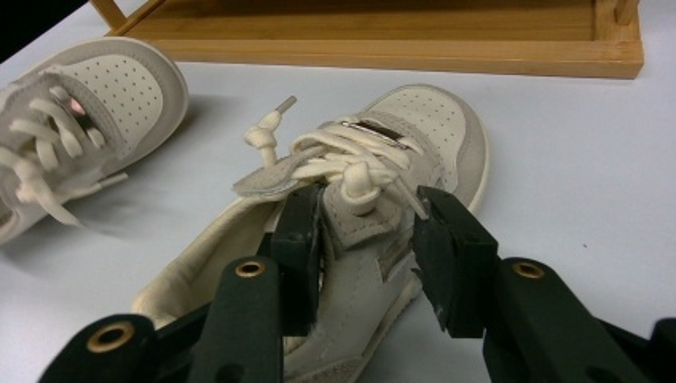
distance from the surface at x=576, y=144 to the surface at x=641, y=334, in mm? Around 87 millimetres, point to point.
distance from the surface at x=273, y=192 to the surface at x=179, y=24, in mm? Around 340 millimetres, point to point.
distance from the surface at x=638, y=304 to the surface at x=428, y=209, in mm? Around 95 millimetres, point to point.
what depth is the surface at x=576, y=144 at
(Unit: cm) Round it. Approximately 16 centimetres.
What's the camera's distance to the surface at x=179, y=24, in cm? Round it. Approximately 35 centimetres.
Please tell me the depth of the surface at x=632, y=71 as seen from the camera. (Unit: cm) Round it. Around 18 centimetres.
